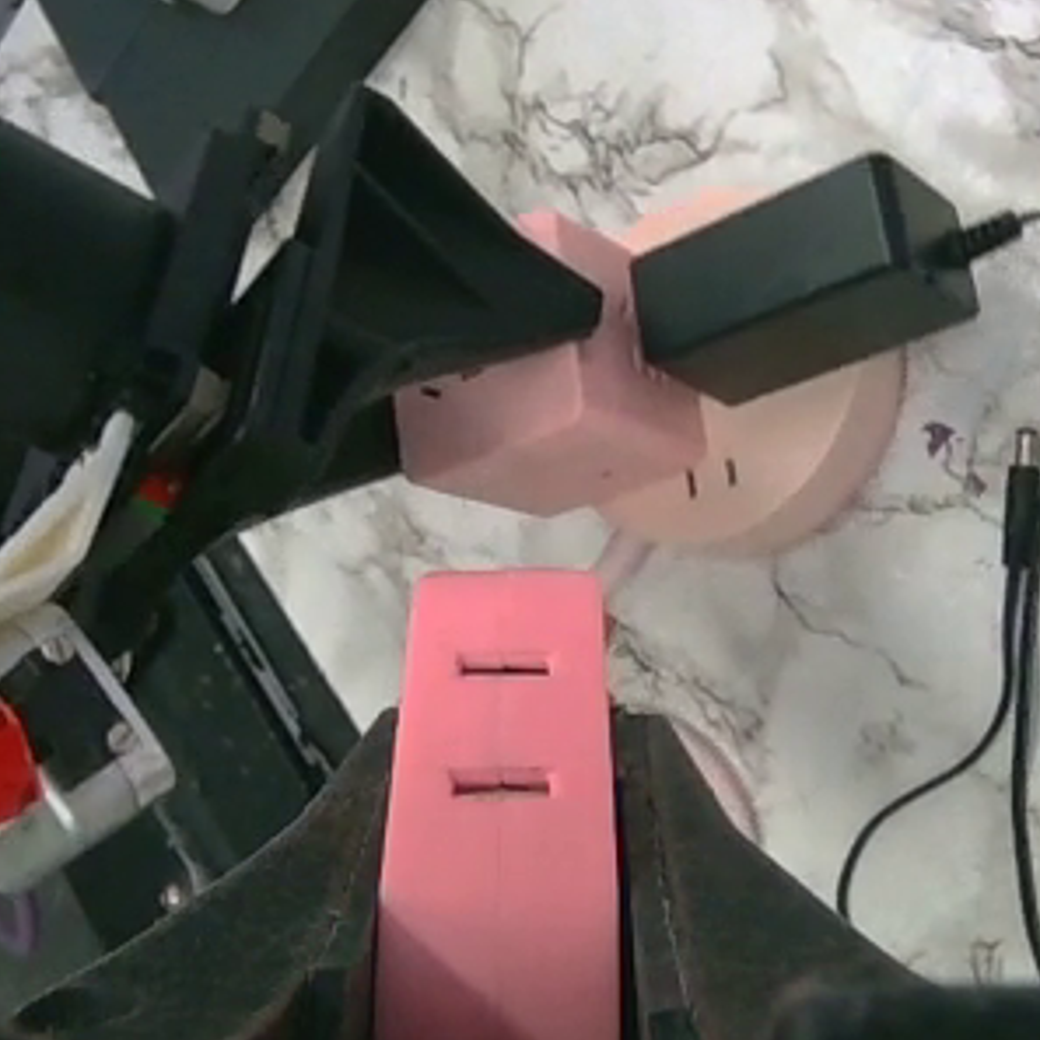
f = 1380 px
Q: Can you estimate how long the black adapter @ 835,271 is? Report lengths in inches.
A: Maybe 3 in.
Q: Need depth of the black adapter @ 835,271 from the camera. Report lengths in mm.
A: Approximately 312 mm.
